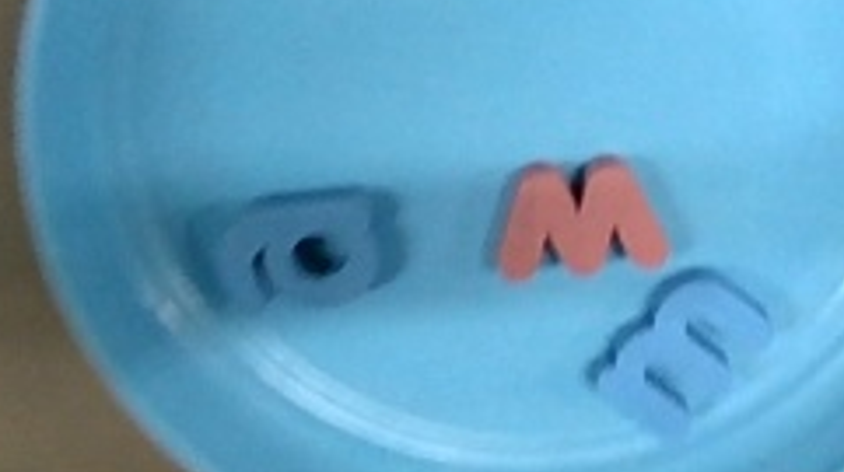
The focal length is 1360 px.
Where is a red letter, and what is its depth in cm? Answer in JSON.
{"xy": [579, 222], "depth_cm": 28.2}
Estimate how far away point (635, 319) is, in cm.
29.3
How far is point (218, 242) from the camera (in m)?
0.278
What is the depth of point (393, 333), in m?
0.290
